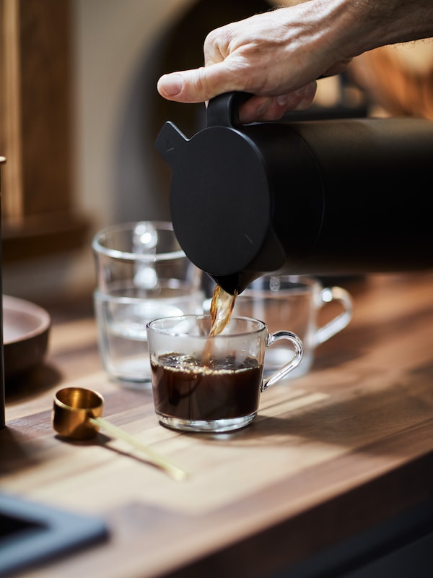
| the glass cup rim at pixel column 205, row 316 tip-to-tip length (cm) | 9.0 |
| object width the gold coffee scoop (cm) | 3.1 |
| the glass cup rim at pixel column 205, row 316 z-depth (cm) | 100.6 |
